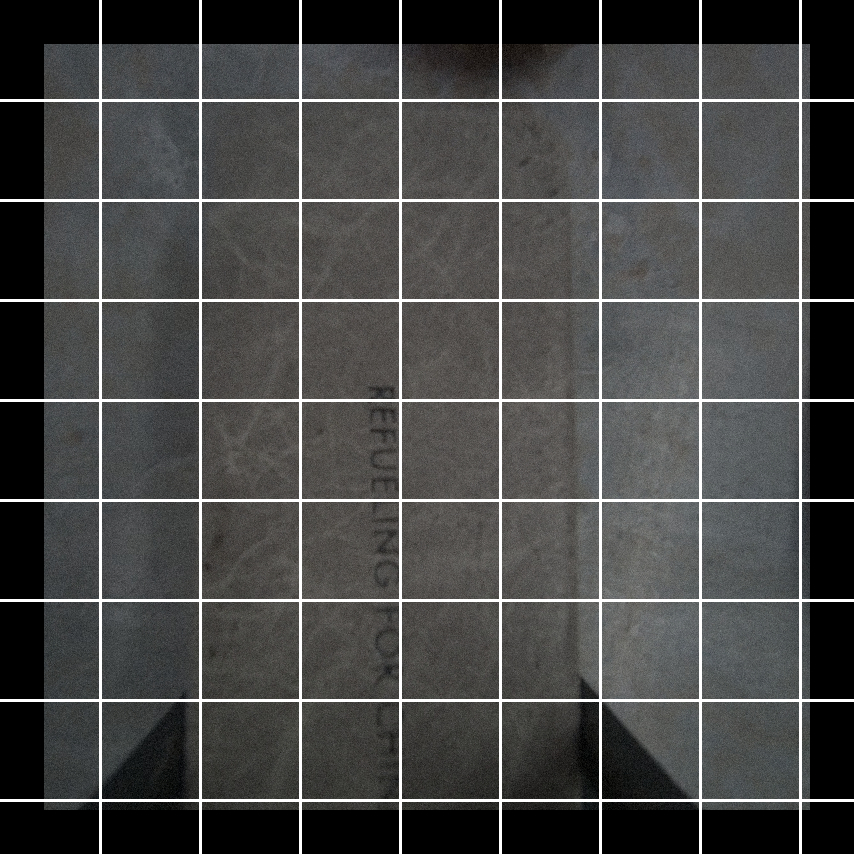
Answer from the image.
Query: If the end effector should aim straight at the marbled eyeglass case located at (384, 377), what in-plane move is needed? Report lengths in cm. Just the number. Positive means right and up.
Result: (-0.1, 6.2)
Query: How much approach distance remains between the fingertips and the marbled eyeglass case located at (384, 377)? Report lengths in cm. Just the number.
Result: 1.0
